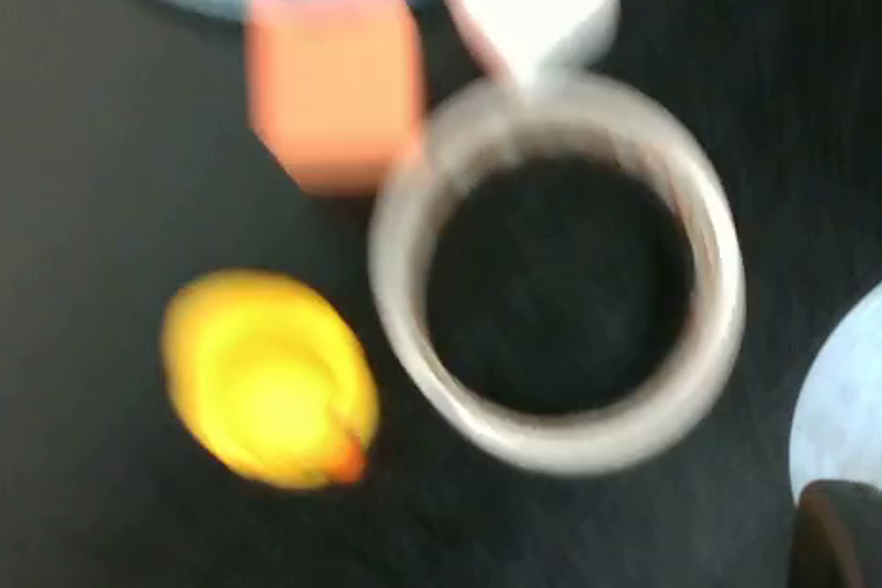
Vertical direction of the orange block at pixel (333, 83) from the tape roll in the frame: up
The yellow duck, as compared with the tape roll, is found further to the left in the image.
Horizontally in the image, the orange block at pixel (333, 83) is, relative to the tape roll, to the left.
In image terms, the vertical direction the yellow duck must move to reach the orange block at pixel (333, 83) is up.
